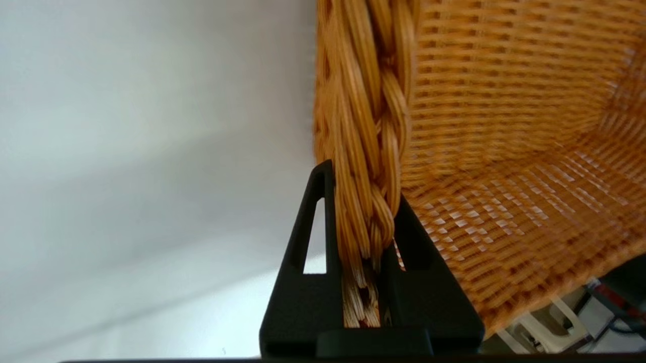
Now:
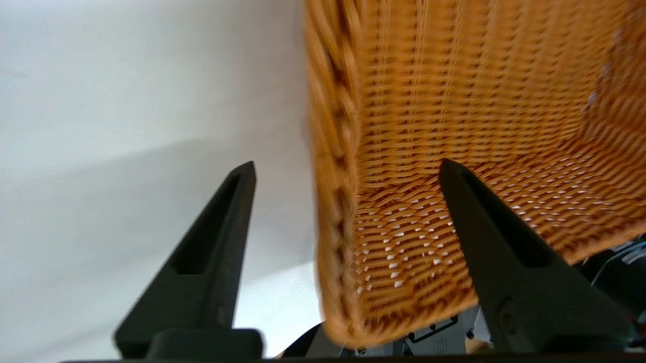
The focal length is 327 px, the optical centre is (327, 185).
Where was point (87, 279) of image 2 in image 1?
[54, 280]
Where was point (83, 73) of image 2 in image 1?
[25, 41]
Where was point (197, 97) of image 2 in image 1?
[172, 73]
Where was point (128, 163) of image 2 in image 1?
[93, 150]
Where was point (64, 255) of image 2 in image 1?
[25, 254]
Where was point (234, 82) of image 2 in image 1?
[216, 56]
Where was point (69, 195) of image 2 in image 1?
[24, 188]
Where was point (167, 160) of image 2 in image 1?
[139, 147]
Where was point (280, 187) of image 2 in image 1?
[272, 177]
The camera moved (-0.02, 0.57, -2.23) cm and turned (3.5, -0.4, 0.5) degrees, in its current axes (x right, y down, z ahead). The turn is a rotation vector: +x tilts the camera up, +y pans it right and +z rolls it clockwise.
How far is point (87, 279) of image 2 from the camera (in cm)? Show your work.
Match in image 1: (54, 280)
Lens distortion: small
Without the rotation = (54, 280) rotated by (-3.5, 0.4, -0.5) degrees = (53, 304)
Shift in x = 53 − 87 = -34 px
Pixels from centre = 53 − 327 = -274 px
Depth = (focal length × move right − pixels from centre × move ahead) / shift = (327 × (-0.02) − (-274) × (-2.23)) / (-34) = (-6.54 − 611.02) / (-34) = -617.56 / (-34) = 18.2 cm
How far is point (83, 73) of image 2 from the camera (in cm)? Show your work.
Match in image 1: (25, 41)
Lens distortion: small
Without the rotation = (25, 41) rotated by (-3.5, 0.4, -0.5) degrees = (35, 68)
Shift in x = 35 − 83 = -48 px
Pixels from centre = 35 − 327 = -292 px
Depth = (focal length × move right − pixels from centre × move ahead) / shift = (327 × (-0.02) − (-292) × (-2.23)) / (-48) = (-6.54 − 651.16) / (-48) = -657.7 / (-48) = 13.7 cm
